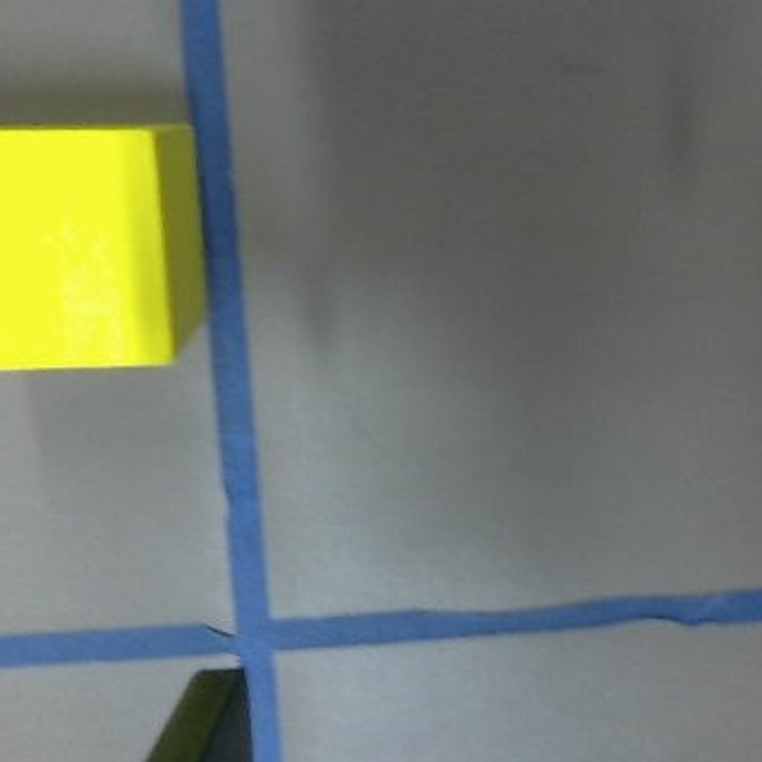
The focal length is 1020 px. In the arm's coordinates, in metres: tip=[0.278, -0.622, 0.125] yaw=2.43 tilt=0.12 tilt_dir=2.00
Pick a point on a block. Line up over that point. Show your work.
Block: pixel (60, 230)
Going straight down, the gripper lands at: (472, 453)
Gap right in the image: about -0.091 m
Gap up in the image: about 0.068 m
Image right, in the arm's axes = (cos(yaw), sin(yaw)) = (cos(2.43), sin(2.43)) = (-0.757, 0.653)
Image up, in the arm's axes = (-sin(yaw), cos(yaw)) = (-0.653, -0.757)
Move = gap right * image right + gap up * image up = -0.091 * (-0.757, 0.653) + 0.068 * (-0.653, -0.757) = (0.024, -0.111) m
New position = tip + move = (0.278, -0.622) + (0.024, -0.111) = (0.302, -0.733) m
Length of the move = sqrt(0.024^2 + (-0.111)^2) = 0.114 m
Lined up already (within 0.02 m)? 0.114 >= 0.02, so no
